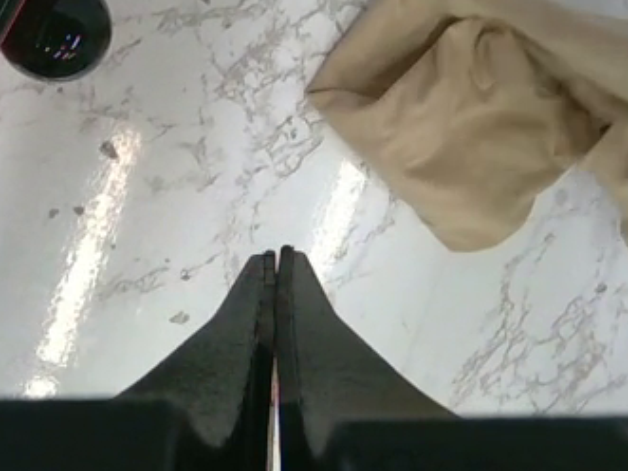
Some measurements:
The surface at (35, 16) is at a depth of 0.183 m.
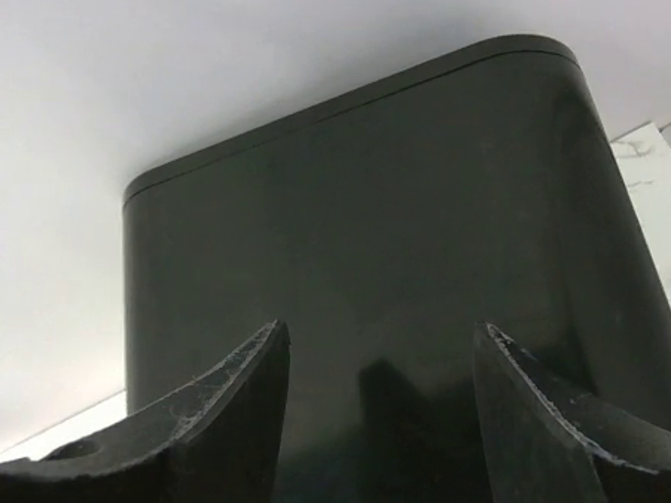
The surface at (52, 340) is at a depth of 0.346 m.
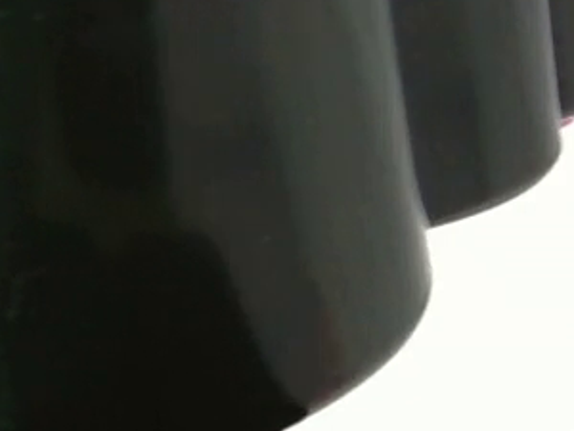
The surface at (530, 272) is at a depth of 0.228 m.
